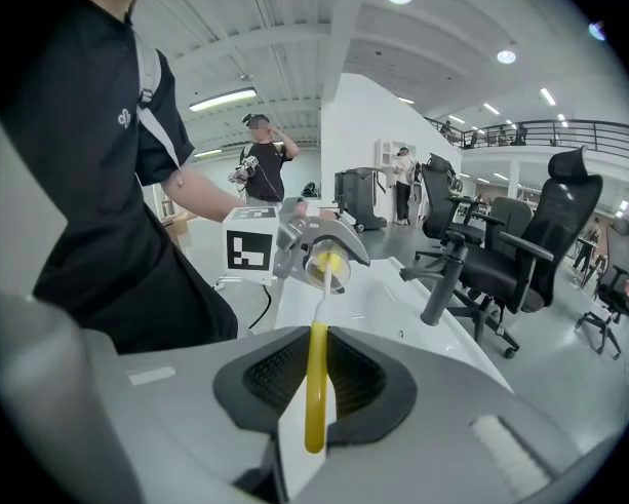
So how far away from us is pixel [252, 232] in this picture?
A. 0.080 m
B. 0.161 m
B. 0.161 m
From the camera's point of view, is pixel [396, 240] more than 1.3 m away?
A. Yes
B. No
A. Yes
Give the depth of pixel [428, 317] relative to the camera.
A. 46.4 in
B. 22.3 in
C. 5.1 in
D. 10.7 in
D. 10.7 in
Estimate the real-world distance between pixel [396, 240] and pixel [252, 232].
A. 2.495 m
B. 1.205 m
A. 2.495 m
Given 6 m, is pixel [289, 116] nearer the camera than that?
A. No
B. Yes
B. Yes
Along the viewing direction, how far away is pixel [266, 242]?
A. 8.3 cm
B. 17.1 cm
B. 17.1 cm
